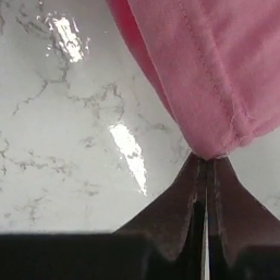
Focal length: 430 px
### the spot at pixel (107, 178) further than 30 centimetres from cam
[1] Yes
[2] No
[2] No

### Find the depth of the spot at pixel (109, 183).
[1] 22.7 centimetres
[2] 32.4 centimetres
[1] 22.7 centimetres

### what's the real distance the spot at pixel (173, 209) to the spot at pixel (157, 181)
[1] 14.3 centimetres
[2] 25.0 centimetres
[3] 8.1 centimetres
[1] 14.3 centimetres

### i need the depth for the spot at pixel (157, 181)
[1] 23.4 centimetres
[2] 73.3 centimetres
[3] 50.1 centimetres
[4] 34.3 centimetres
[1] 23.4 centimetres

